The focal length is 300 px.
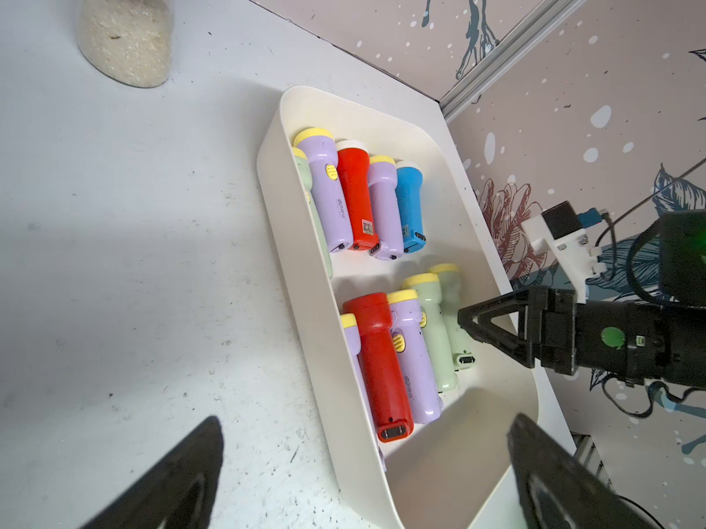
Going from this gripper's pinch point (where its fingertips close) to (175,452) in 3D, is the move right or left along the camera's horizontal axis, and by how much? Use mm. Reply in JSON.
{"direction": "left", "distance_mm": 50}

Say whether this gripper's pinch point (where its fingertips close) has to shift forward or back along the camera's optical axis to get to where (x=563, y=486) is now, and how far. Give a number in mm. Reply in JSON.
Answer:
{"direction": "back", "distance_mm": 27}

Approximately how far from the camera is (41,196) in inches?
7.77

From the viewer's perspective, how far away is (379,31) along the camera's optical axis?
524 mm

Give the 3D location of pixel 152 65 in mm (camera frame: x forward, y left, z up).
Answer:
(246, 164, 152)

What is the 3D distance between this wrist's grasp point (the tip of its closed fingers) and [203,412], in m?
0.161

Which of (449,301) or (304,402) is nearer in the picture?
(304,402)

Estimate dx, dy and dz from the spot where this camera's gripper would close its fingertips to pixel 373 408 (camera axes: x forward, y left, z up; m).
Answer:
(0.170, -0.015, -0.071)

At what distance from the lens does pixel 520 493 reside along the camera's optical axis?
8.7cm

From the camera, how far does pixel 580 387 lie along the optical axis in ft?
1.844

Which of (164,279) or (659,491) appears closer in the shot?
(164,279)

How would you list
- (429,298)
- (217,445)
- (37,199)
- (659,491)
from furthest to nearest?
(659,491), (429,298), (37,199), (217,445)

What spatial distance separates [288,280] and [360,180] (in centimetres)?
14.2

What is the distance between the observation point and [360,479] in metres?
0.207

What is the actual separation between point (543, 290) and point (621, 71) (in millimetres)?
500

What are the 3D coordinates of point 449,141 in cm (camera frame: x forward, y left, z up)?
(63.8, -21.2, 25.3)

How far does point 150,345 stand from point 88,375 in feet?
0.105

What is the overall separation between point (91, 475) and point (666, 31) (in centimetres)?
82.3

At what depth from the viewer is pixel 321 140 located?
30.9 cm

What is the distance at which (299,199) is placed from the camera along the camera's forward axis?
9.10 inches

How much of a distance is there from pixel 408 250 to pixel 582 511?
32.9 centimetres

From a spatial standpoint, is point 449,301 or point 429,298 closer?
point 429,298

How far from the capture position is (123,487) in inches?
6.88

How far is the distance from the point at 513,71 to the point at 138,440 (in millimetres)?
805

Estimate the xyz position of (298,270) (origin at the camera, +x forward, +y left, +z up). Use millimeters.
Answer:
(248, 45, -5)

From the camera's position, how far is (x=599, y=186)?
20.29 inches

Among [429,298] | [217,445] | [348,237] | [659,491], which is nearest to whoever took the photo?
[217,445]
